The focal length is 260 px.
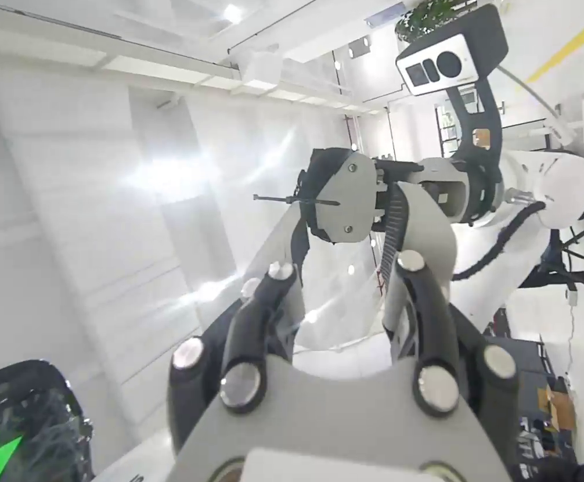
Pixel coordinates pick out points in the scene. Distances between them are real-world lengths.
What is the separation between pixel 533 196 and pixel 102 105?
446.4 centimetres

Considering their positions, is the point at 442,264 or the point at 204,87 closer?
the point at 442,264

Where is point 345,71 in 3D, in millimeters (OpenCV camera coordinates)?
(1471, -4726, 6452)

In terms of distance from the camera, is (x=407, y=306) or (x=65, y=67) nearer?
(x=407, y=306)

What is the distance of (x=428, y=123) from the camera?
19.824 ft

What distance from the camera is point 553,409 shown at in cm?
310.5

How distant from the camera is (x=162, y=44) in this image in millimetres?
3888

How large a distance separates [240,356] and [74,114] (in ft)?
14.201

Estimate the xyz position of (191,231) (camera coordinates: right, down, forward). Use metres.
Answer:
(-1.452, -0.185, 4.254)

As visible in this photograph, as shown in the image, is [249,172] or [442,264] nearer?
[442,264]

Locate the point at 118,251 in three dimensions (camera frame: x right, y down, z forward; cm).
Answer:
(-201.3, 7.8, 362.6)

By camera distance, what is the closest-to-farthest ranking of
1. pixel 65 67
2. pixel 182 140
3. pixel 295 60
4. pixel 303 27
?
pixel 65 67
pixel 182 140
pixel 303 27
pixel 295 60

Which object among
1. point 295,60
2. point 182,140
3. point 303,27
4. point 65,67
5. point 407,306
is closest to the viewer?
point 407,306

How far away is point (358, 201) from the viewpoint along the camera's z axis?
155 millimetres

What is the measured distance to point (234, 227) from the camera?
15.777ft

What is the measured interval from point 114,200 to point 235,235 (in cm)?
175.5

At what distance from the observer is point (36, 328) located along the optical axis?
325.0cm

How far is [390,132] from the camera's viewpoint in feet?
22.301

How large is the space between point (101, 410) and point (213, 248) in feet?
6.872

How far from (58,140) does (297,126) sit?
4027mm

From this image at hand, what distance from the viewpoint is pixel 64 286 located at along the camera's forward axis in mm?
3372

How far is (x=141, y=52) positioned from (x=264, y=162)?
2413 mm

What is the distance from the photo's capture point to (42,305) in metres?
3.278
